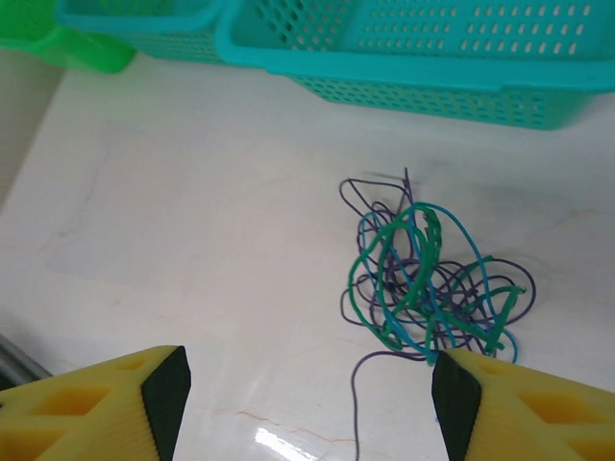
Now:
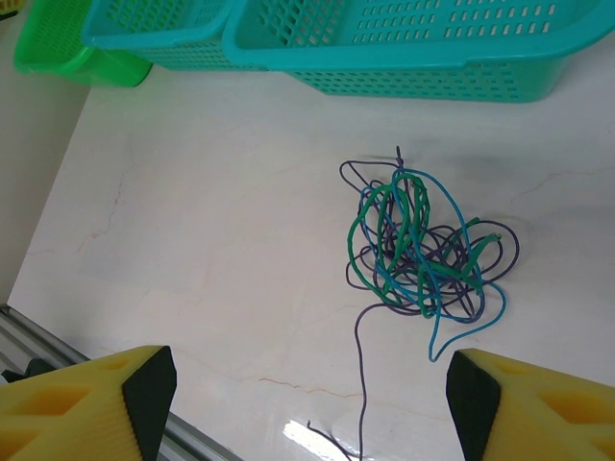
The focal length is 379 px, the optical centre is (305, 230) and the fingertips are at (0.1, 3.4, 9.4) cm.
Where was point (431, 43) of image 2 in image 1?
[454, 60]
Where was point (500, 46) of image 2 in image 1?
[537, 71]
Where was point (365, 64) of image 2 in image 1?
[379, 77]
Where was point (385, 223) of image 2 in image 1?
[390, 256]
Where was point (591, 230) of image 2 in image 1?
out of view
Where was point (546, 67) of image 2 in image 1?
[580, 96]
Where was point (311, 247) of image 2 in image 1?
[302, 270]
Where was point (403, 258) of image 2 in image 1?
[415, 302]
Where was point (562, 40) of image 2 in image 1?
out of view
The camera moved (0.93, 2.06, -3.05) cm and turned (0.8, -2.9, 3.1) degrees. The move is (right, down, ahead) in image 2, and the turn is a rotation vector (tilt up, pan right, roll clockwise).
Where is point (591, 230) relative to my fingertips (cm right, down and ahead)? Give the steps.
In image 1: out of view, so can't triangulate
Depth by eye ~ 23.0 cm
Right of the camera ~ 17.6 cm
Down from the camera ~ 0.0 cm
Offset = (right, down, depth) - fingertips = (17.6, 0.0, 23.0) - (0.1, 3.4, 9.4) = (17.5, -3.4, 13.6) cm
Would the fingertips close on that exact spot? no
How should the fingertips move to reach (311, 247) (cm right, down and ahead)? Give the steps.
In image 1: (302, 270)
Lens distortion: small
Corrected for the turn = (302, 270) rotated by (-0.8, 2.9, -3.1) degrees = (324, 275)
Shift in y = 275 - 247 = 28 px
Pixels from centre = 275 - 230 = 45 px
Depth = (focal length * move down - pixels from centre * move ahead) / shift = (379 * 2.06 - 45 * (-3.05)) / 28 = (780.74 - (-137.25)) / 28 = 917.99 / 28 = 32.8 cm
Right of the camera = (x - centre x) * depth / focal length = (311 - 305) * 32.8 / 379 = 0.5 cm
Down from the camera = (y - centre y) * depth / focal length = (247 - 230) * 32.8 / 379 = 1.5 cm
Offset = (right, down, depth) - fingertips = (0.5, 1.5, 32.8) - (0.1, 3.4, 9.4) = (0.4, -1.9, 23.4) cm
Would the fingertips close on that exact spot? no
